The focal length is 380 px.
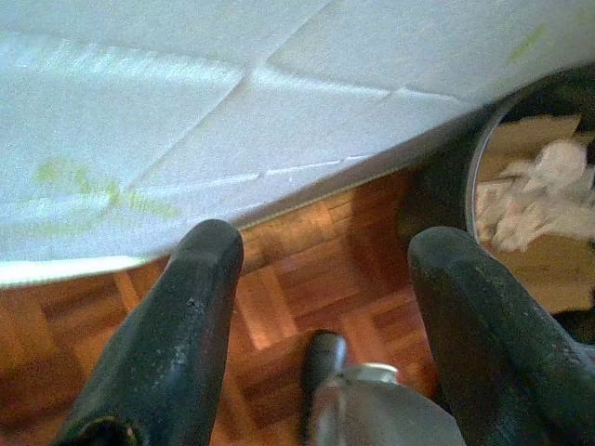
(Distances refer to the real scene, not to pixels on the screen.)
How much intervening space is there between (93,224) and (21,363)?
0.536 metres

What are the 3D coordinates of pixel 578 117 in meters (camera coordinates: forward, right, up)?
(0.471, 0.348, 0.131)

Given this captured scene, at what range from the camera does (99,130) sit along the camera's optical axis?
13.4 cm

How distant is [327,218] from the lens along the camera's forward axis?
25.13 inches

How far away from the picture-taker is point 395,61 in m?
0.180

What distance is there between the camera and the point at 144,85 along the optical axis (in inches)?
4.63

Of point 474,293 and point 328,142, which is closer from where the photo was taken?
point 474,293

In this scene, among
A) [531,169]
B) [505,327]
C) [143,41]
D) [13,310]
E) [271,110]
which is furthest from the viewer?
[13,310]

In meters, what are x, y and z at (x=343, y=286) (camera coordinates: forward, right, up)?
(0.635, 0.071, -0.108)

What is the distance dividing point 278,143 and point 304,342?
1.553ft

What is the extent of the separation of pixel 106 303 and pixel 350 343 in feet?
1.335

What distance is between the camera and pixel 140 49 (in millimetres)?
101

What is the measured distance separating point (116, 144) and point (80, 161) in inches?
0.68

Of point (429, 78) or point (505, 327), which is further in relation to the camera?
point (429, 78)

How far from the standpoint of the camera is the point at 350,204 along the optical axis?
2.090 feet

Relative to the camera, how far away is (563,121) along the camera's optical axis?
18.74 inches

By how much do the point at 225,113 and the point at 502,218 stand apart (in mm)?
452

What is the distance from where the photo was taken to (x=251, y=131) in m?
0.189

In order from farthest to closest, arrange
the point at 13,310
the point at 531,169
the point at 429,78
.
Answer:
the point at 13,310 → the point at 531,169 → the point at 429,78

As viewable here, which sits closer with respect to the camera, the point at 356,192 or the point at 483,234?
the point at 483,234

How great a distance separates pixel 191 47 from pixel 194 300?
0.257 feet

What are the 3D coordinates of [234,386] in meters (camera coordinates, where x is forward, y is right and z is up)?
(0.625, -0.109, -0.273)

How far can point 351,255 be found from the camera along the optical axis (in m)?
0.636
